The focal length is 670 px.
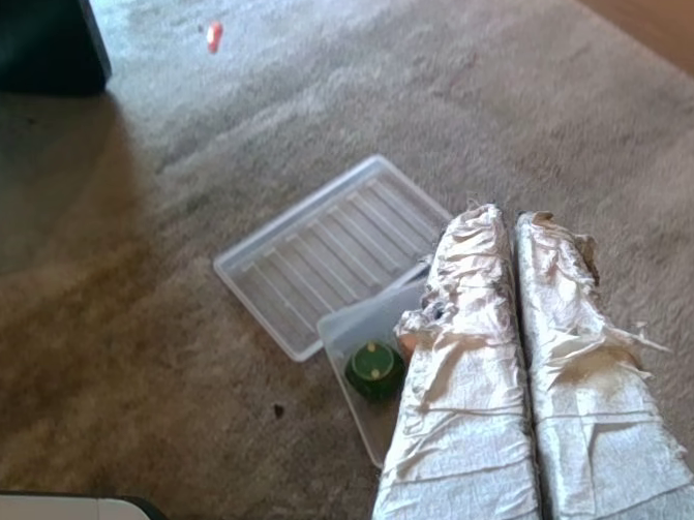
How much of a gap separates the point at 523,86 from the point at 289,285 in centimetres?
47.3

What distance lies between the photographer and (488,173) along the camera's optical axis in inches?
35.55

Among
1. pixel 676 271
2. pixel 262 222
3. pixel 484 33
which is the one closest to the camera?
pixel 676 271

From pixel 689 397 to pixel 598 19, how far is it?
66.2 cm

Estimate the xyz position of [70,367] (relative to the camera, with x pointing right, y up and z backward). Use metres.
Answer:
(-0.315, -0.125, -0.826)

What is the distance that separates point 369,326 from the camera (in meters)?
0.747

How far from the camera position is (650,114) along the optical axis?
93.0 cm

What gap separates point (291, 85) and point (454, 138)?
0.271 m

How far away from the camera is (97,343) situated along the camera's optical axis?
0.838 meters

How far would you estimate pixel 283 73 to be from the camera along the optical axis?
3.473 ft

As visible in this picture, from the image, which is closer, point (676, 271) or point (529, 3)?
point (676, 271)

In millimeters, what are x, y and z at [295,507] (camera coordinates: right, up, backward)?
(-51, -256, -700)

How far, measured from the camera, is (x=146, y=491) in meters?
0.731

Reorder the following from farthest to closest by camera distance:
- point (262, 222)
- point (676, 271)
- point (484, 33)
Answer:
point (484, 33) → point (262, 222) → point (676, 271)

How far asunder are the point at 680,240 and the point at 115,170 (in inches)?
30.50

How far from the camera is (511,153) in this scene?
919 millimetres

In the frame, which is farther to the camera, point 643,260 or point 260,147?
point 260,147

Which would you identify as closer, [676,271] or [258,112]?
[676,271]

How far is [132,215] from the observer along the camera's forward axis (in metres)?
0.939

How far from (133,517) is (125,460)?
0.308 meters

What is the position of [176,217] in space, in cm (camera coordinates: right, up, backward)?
(-22.1, 5.6, -92.7)

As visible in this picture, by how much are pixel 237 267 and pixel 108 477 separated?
0.278 meters

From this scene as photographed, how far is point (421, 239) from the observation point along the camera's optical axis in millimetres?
853
